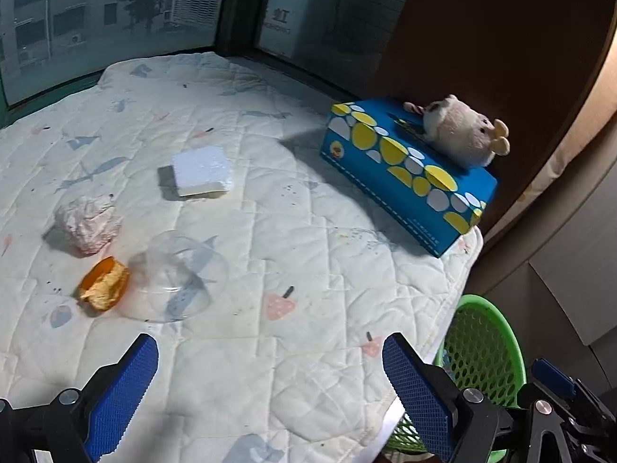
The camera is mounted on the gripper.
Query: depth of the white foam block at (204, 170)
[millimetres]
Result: 296 mm
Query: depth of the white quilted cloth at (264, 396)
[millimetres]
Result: 201 mm
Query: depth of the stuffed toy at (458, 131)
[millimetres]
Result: 262 mm
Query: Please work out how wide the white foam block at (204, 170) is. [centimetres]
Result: 6.1 cm
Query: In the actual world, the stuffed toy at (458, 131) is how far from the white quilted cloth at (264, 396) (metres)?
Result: 0.341 m
